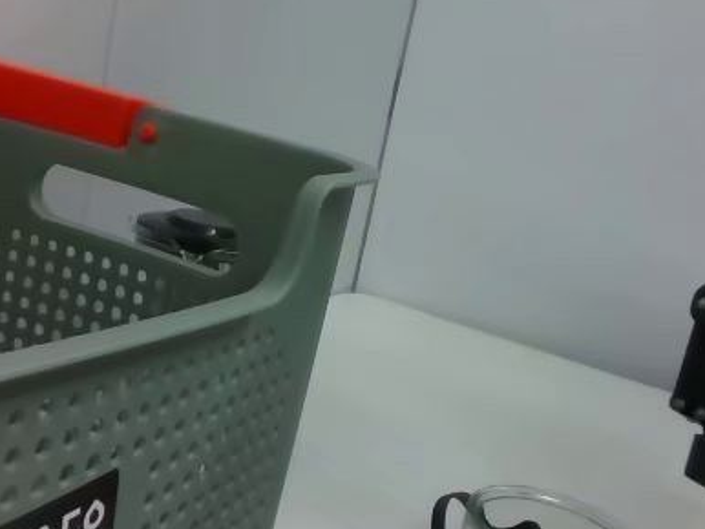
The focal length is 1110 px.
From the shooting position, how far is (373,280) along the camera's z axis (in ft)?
3.339

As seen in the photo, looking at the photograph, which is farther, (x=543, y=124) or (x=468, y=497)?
(x=543, y=124)

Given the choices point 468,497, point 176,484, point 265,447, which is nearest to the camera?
point 176,484

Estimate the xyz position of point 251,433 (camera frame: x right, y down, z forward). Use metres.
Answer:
(-0.035, 0.058, 0.379)

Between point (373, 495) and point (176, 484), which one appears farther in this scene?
point (373, 495)

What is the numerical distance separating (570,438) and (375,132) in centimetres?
34.0

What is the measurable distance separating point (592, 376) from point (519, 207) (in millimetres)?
155

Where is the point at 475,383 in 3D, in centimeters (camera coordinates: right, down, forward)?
(9.2, 8.9, 83.2)

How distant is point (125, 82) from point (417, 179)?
382 millimetres

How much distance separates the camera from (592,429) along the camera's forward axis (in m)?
0.788

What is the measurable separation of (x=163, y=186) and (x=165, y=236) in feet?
0.390

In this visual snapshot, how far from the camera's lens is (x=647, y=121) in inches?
35.66

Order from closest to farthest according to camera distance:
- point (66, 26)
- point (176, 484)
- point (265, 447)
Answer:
point (176, 484) < point (265, 447) < point (66, 26)

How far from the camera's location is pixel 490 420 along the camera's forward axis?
2.499 feet

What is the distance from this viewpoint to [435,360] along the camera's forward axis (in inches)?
34.18

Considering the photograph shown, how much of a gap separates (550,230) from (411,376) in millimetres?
212

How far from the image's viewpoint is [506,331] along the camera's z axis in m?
0.977

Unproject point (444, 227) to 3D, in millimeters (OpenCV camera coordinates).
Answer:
(81, -33, 984)

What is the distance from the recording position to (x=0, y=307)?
516 millimetres

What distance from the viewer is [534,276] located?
3.151 ft

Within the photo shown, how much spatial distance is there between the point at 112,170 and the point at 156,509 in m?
0.201

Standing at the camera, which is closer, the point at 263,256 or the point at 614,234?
the point at 263,256

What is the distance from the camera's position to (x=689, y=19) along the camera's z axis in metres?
0.883
